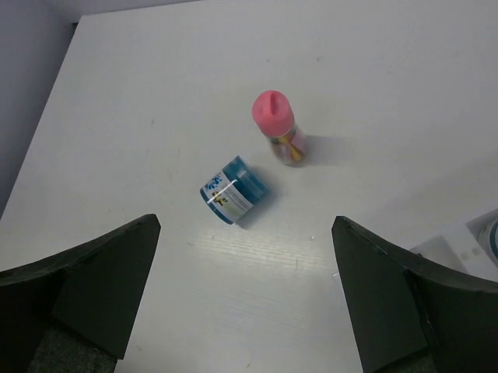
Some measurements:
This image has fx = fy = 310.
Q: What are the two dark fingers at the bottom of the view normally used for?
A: They are normally used for gripping and picking up objects.
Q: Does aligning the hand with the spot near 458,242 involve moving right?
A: Yes.
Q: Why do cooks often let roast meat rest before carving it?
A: Resting helps the meat keep more of its juices when it is cut.
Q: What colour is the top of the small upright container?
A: The top of the upright container is pink.
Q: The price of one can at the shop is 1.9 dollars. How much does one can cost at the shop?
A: 1.9 dollars
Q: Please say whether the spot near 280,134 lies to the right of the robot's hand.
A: Yes.
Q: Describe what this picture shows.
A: Two dark gripper fingers point towards a pale surface holding a blue can-shaped item lying on its side and a small pink-topped container, with a light-coloured object partly in view at the right edge.
